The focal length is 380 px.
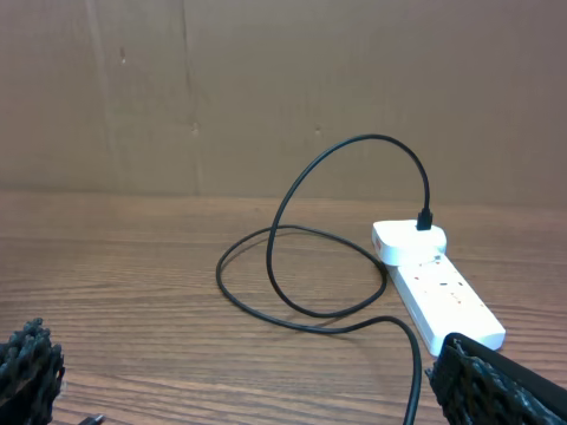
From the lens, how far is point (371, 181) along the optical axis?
0.610 meters

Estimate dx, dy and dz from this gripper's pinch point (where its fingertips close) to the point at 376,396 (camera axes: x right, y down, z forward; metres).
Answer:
(0.077, 0.105, 0.202)

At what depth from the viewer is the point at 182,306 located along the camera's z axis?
1.256 feet

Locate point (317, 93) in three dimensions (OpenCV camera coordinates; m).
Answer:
(0.047, -0.171, 0.555)

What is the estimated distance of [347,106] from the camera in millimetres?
561

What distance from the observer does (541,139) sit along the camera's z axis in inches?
22.22

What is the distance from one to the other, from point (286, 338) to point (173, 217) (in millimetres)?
288

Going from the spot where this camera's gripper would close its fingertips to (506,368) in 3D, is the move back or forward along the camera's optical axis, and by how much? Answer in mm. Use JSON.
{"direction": "back", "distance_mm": 17}

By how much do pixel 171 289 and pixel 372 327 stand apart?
0.209 metres

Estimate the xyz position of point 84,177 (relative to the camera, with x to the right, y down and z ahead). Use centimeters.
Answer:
(-34.5, -6.1, 63.8)

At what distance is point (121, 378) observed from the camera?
302mm

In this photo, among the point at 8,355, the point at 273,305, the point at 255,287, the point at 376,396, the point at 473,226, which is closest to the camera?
the point at 8,355

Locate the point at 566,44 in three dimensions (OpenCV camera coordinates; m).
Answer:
(0.356, -0.213, 0.509)

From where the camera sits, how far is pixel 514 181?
23.42 inches

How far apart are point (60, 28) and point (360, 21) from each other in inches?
16.85

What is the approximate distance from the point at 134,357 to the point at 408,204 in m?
0.450

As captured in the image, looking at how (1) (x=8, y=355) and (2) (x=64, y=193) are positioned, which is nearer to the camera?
(1) (x=8, y=355)

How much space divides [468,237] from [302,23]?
14.07 inches

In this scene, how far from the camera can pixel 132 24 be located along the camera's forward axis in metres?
0.525

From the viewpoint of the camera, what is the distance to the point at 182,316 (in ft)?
1.209

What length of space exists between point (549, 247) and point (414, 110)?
0.802 ft

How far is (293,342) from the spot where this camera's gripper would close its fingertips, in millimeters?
261

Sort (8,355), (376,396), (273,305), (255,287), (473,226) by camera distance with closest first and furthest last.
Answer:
1. (8,355)
2. (376,396)
3. (273,305)
4. (255,287)
5. (473,226)

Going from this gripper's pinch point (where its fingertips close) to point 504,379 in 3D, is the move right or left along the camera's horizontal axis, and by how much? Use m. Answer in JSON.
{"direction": "right", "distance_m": 0.050}

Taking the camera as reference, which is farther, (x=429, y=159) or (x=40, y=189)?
(x=40, y=189)

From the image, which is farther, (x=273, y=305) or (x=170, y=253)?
(x=170, y=253)

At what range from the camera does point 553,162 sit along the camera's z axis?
57.8cm
